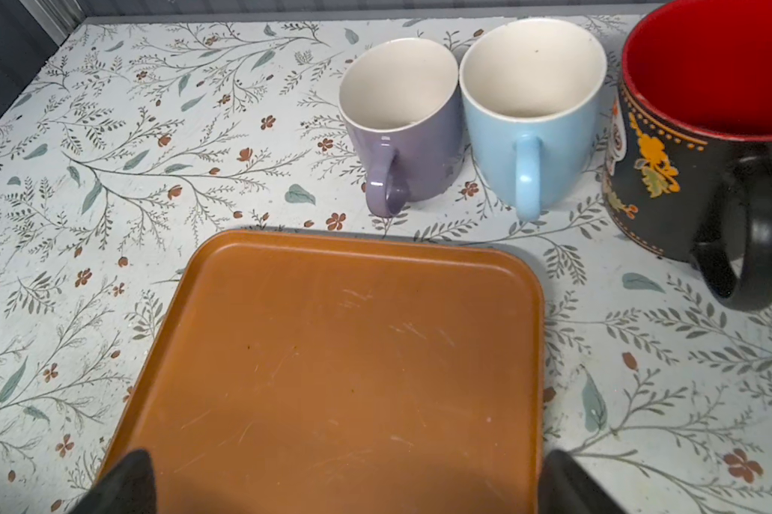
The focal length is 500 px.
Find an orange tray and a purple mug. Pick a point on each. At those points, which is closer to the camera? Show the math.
Orange tray: pixel (335, 411), depth ≈ 31.9 cm
Purple mug: pixel (400, 105), depth ≈ 39.6 cm
Comparison: 31.9 < 39.6
Closer: orange tray
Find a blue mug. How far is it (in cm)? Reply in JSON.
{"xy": [535, 67], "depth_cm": 33.7}
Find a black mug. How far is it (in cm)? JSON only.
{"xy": [749, 71], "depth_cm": 29.6}
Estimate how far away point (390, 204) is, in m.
0.338
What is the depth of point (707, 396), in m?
0.272
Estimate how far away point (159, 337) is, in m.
0.376
